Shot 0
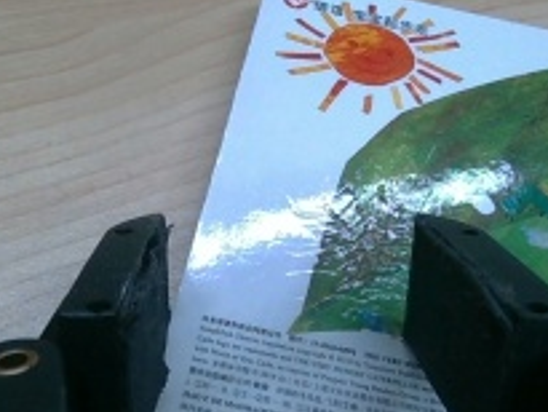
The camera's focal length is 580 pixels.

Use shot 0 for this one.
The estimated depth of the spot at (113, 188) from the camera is 13.1 centimeters.
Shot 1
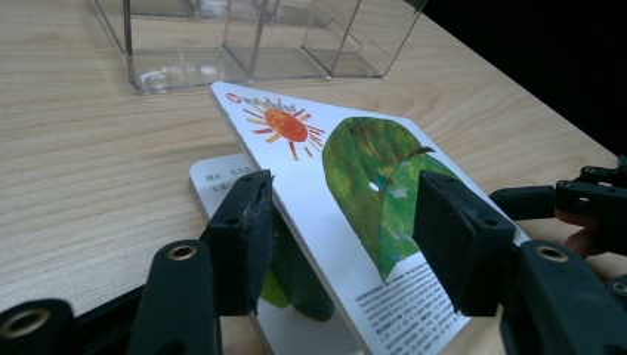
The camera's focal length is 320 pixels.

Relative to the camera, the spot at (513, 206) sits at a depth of 22.3 centimeters.
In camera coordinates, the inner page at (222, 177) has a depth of 17.3 centimeters.
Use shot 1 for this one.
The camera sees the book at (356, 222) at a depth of 12.3 centimeters.
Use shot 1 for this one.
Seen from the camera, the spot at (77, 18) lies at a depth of 22.8 centimeters.
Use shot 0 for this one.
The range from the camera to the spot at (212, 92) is 15.1 centimeters.
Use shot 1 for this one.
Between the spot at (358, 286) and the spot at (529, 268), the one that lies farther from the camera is the spot at (358, 286).
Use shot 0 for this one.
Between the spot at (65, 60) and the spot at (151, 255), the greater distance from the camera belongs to the spot at (65, 60).
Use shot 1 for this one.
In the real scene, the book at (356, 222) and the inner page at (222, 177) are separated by 8.4 centimeters, point to point.
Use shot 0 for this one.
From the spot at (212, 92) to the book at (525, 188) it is 7.8 centimeters.
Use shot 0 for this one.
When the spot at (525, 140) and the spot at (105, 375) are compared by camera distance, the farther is the spot at (525, 140).
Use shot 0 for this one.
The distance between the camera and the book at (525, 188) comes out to 12.6 centimeters.
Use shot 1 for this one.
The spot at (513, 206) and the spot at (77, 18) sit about 33.7 centimeters from each other.
